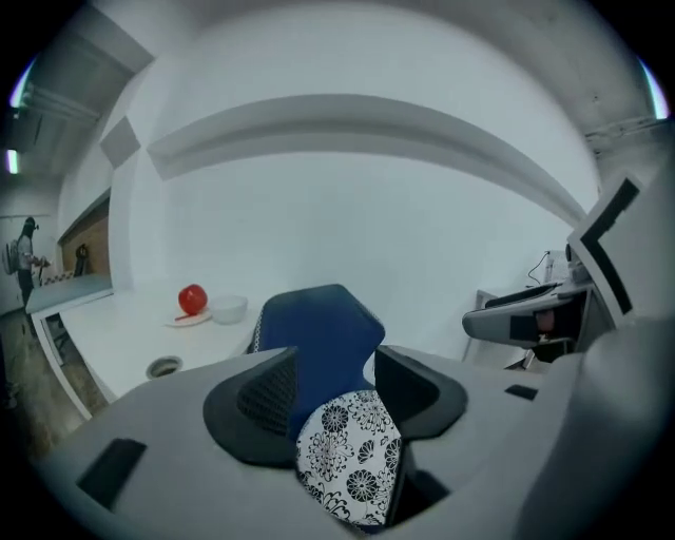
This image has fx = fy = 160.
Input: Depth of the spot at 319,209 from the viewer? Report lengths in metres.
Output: 0.593m
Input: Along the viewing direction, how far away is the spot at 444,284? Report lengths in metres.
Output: 0.658m
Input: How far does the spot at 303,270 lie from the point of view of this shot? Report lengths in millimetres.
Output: 620mm
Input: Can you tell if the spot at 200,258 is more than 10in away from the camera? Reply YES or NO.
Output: YES
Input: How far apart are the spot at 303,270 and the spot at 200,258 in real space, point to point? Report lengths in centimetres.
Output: 49.3cm
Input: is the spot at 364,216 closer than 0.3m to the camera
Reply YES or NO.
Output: NO
